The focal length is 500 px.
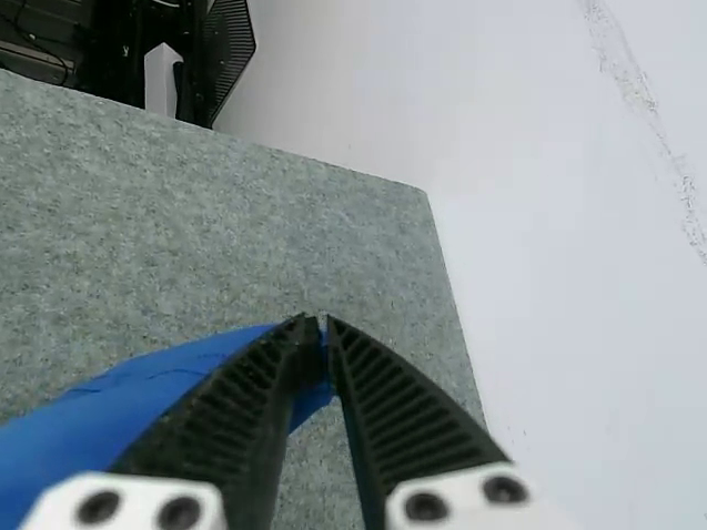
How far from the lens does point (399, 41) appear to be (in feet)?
1.88

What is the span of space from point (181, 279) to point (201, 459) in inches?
11.33

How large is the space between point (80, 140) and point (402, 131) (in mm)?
323

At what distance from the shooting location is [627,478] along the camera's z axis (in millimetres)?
347

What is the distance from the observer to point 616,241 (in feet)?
1.20

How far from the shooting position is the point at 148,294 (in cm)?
34.1

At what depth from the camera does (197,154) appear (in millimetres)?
405

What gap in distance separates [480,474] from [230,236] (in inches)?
13.15

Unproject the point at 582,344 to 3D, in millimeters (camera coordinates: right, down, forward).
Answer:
(170, 59, 380)

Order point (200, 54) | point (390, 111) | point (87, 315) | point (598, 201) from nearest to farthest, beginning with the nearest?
point (87, 315) → point (598, 201) → point (390, 111) → point (200, 54)

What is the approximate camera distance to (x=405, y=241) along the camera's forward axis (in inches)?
19.06

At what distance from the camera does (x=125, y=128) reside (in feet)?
1.25

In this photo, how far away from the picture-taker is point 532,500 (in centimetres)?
7.7

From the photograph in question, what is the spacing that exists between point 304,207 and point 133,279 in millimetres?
157

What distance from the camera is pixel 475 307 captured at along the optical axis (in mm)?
459

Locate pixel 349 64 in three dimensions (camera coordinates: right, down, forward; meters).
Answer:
(-0.006, -0.258, 0.646)

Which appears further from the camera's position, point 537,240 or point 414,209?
point 414,209

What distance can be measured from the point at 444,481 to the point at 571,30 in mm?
423

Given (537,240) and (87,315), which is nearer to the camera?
(87,315)

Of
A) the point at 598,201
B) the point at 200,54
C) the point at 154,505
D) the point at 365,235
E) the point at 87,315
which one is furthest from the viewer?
the point at 200,54

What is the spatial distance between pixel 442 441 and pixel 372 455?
1.3cm

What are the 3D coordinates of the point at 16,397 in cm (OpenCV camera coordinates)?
(-18.7, 7.3, 27.8)
